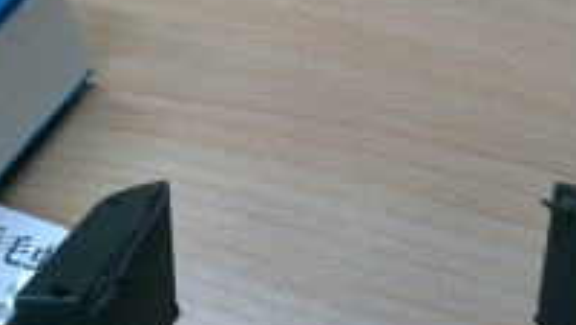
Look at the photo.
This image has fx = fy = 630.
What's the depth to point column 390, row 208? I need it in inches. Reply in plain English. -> Around 6.4 inches.
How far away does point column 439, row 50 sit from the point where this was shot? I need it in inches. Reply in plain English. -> Somewhere near 7.7 inches.
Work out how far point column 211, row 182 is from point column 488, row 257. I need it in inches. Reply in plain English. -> I get 3.0 inches.
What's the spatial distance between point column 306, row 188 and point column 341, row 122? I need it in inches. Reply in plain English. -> Looks like 1.0 inches.
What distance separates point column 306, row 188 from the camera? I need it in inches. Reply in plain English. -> That's 6.7 inches.
